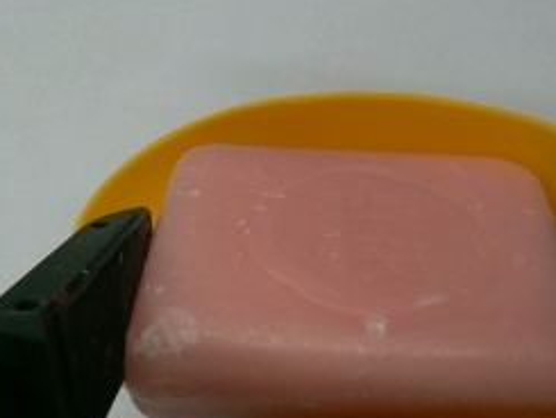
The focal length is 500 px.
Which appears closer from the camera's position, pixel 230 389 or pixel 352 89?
pixel 230 389

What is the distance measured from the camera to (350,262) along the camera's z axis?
76 mm

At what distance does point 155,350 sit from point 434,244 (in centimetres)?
4.5

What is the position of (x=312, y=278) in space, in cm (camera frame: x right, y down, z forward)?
(0.5, 1.1, 7.5)

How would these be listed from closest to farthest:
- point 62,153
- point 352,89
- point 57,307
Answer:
point 57,307, point 352,89, point 62,153

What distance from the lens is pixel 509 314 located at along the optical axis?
7.1 cm

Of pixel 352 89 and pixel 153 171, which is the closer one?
pixel 153 171

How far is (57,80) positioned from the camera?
211 millimetres

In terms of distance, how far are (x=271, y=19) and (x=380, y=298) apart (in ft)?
0.491

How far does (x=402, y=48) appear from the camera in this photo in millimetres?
173

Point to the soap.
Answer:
(366,285)

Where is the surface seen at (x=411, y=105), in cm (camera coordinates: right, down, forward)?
(2.7, -2.1, 9.8)

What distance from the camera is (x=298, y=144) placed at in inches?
4.53

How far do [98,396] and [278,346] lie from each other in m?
0.029

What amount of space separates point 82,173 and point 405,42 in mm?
128

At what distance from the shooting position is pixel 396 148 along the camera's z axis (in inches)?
4.33

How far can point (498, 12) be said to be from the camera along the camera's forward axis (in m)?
0.168

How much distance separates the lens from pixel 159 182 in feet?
0.330
